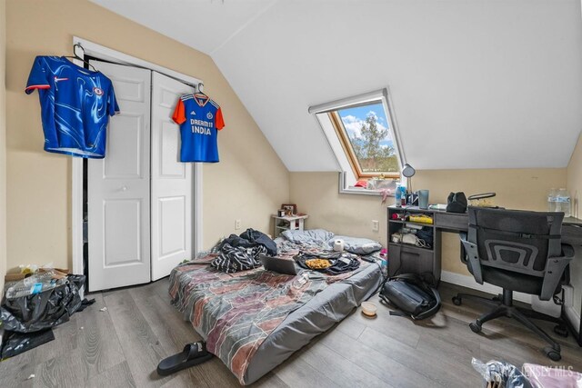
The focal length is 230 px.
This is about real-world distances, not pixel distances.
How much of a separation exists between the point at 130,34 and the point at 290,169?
2564 millimetres

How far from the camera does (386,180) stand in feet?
10.0

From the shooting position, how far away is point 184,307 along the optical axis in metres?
1.80

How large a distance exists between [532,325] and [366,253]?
135 centimetres

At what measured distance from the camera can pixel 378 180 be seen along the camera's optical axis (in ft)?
10.2

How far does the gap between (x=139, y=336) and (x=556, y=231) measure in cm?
278

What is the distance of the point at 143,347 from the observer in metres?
1.49

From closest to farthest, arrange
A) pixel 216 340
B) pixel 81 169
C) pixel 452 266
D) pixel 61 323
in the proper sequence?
pixel 216 340 → pixel 61 323 → pixel 81 169 → pixel 452 266

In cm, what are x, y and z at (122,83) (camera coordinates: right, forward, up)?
(-162, 223, 106)

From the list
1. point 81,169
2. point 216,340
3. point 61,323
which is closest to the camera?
point 216,340

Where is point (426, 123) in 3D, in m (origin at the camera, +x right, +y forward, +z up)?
(1.33, 2.29, 0.70)

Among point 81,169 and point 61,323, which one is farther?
point 81,169

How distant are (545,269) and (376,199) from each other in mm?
1684

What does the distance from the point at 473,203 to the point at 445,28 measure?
1.58 m

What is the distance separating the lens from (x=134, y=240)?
2324 millimetres

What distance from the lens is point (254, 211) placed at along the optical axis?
3.44 metres

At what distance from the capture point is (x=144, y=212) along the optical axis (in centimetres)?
235

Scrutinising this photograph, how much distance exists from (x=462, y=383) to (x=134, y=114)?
126 inches

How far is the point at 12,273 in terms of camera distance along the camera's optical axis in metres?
1.76

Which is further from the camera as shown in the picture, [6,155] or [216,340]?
[6,155]

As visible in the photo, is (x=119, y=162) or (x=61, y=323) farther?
(x=119, y=162)

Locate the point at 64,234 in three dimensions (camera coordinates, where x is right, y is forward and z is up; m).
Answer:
(-1.94, 1.99, -0.35)

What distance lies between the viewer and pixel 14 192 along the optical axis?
5.86ft
